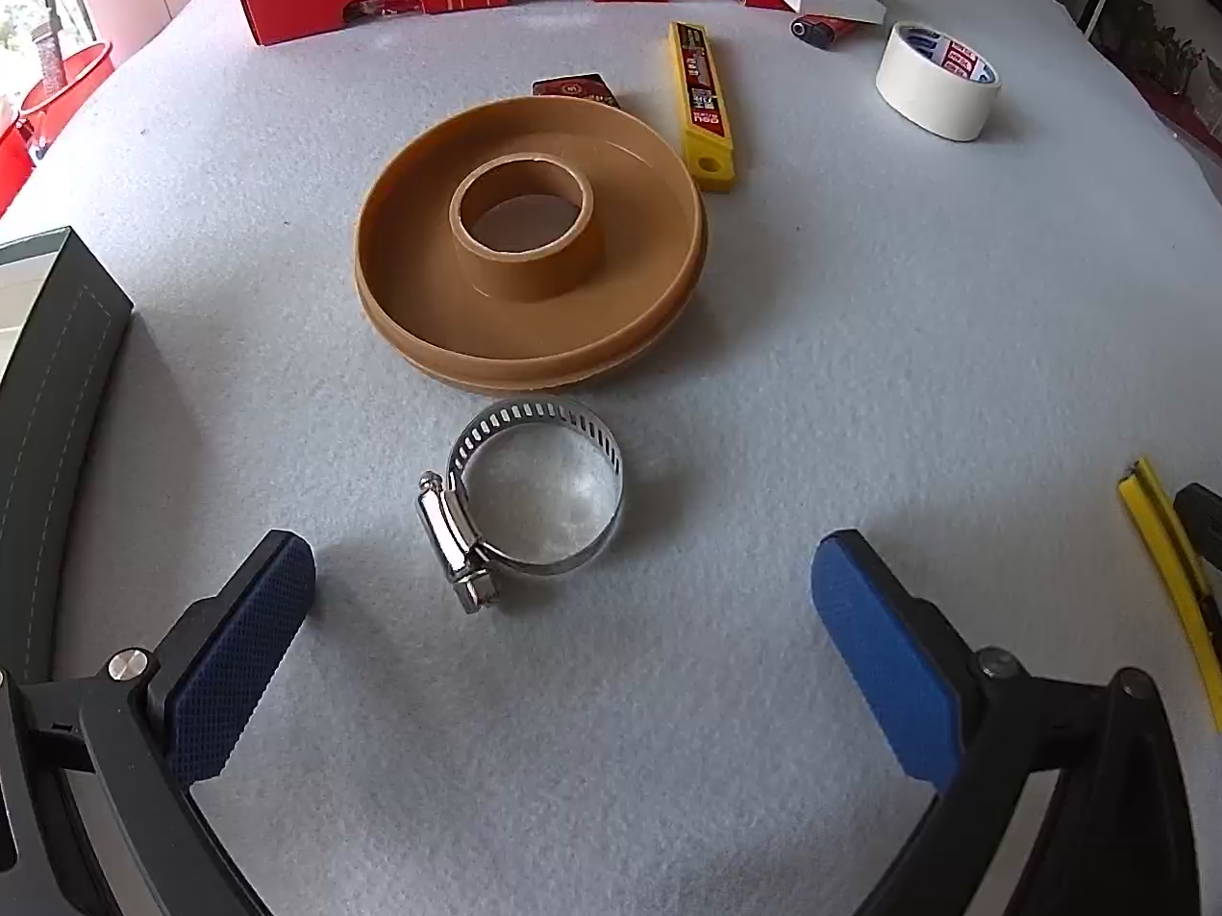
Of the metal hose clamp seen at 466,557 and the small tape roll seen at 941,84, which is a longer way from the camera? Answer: The small tape roll is the more distant one.
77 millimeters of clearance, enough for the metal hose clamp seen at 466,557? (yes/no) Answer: Yes
